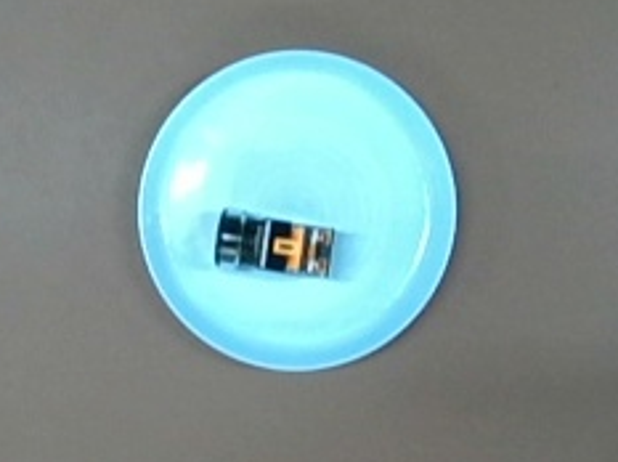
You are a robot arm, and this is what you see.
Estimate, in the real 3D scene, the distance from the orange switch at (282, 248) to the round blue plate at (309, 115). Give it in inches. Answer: 3.4 inches
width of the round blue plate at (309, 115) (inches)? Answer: 7.4 inches
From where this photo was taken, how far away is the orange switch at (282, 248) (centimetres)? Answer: 58.5 centimetres
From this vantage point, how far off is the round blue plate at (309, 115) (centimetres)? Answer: 60.9 centimetres
